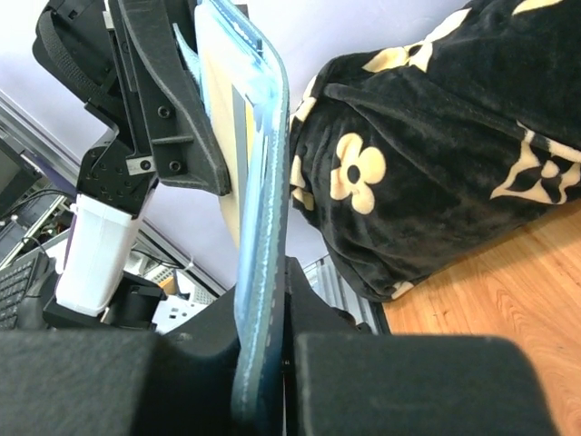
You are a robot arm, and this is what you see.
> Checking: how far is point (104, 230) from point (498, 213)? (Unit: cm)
~47 cm.
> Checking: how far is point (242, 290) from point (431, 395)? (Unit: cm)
~5 cm.
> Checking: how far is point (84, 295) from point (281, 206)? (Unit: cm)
~42 cm.
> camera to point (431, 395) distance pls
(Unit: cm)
~3 cm.
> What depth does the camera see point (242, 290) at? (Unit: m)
~0.08 m.
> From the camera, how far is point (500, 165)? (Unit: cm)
~47 cm.
